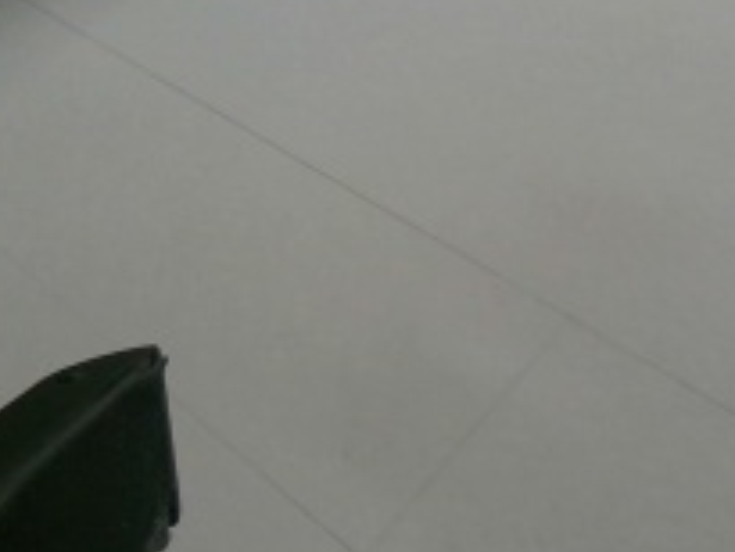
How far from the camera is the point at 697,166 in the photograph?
25.4cm

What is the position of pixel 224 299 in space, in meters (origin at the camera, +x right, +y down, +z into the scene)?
(-0.045, 0.008, 0.263)

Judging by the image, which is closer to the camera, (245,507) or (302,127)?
(245,507)

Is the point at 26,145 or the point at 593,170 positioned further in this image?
the point at 26,145

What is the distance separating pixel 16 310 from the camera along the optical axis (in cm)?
27.9

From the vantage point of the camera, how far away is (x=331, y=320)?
248 mm

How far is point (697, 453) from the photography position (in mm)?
196

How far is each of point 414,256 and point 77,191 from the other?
0.134 m

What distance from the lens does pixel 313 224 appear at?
274 mm

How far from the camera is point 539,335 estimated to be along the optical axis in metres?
0.229

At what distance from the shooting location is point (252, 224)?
281mm

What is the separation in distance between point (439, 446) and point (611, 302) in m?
0.069

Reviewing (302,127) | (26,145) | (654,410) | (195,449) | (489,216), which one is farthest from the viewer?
(26,145)

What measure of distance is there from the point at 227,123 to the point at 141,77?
5.4 cm

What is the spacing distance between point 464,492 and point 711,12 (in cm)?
21.8

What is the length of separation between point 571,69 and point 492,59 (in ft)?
0.104

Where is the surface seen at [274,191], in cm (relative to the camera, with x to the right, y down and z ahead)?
(-3.2, -3.0, 28.7)

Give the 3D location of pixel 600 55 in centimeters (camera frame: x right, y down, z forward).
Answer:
(9.0, -8.5, 29.6)

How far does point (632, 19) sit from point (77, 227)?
22.5 cm

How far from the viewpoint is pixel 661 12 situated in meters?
0.303

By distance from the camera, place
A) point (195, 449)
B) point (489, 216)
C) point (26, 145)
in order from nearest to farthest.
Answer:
point (195, 449) < point (489, 216) < point (26, 145)

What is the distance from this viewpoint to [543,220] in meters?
0.254
